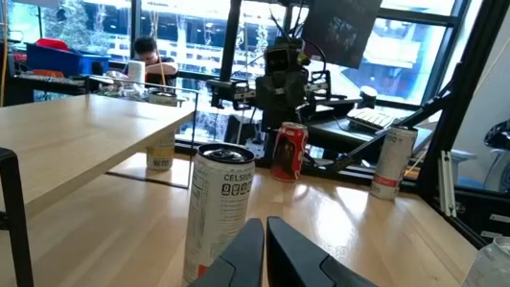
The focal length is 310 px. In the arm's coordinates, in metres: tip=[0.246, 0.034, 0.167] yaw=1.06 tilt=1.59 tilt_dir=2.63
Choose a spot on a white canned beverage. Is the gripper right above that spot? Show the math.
White canned beverage: at (501, 272)
Spot straight below the gripper: below the image
Gap right in the image ~ 0.218 m
Gap up in the image ~ 0.110 m
Image right, in the arm's axes = (cos(yaw), sin(yaw)) = (cos(1.06), sin(1.06)) = (0.489, 0.872)
Image up, in the arm's axes = (-sin(yaw), cos(yaw)) = (-0.872, 0.489)
Move = gap right * image right + gap up * image up = 0.218 * (0.489, 0.872) + 0.110 * (-0.872, 0.489) = (0.011, 0.244) m
New position = tip + move = (0.246, 0.034) + (0.011, 0.244) = (0.257, 0.278) m
Length of the move = sqrt(0.011**2 + 0.244**2) = 0.244 m
Lined up (within 0.02 m)? 0.244 >= 0.02, so no
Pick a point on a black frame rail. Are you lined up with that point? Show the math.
Black frame rail: at (8, 220)
Spot straight below the gripper: below the image
Gap right in the image ~ -0.125 m
Gap up in the image ~ 0.051 m
Image right, in the arm's axes = (cos(yaw), sin(yaw)) = (cos(1.06), sin(1.06)) = (0.489, 0.872)
Image up, in the arm's axes = (-sin(yaw), cos(yaw)) = (-0.872, 0.489)
Move = gap right * image right + gap up * image up = -0.125 * (0.489, 0.872) + 0.051 * (-0.872, 0.489) = (-0.106, -0.084) m
New position = tip + move = (0.246, 0.034) + (-0.106, -0.084) = (0.140, -0.050) m
Length of the move = sqrt((-0.106)**2 + (-0.084)**2) = 0.135 m
Lined up (within 0.02 m)? 0.135 >= 0.02, so no
